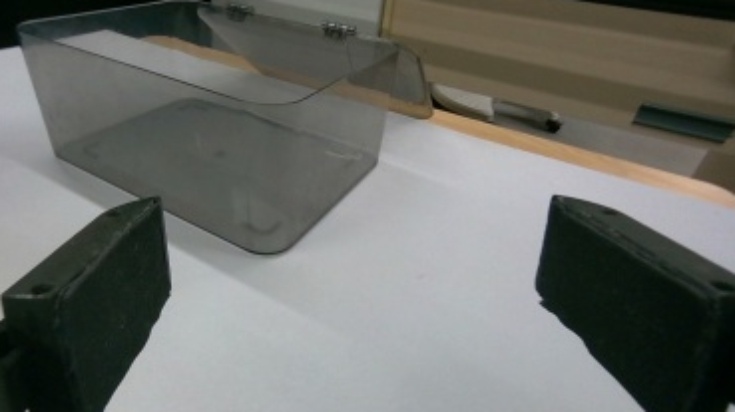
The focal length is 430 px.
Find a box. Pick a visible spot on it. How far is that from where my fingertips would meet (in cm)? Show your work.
Where the fingertips would meet: at (350, 213), depth ≈ 11.2 cm
Box: at (212, 104), depth ≈ 21.9 cm
Forward = object depth - fingertip depth = 21.9 - 11.2 = 10.7 cm
Right of the fingertips ≈ -6.1 cm
Down from the fingertips ≈ -4.9 cm
Straight-line distance = sqrt(forward^2 + right^2 + down^2) = sqrt(10.7^2 + (-6.1)^2 + (-4.9)^2) = 13.3 cm
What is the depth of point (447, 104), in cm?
196.5
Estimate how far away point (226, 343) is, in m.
0.21
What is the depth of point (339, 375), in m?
0.20
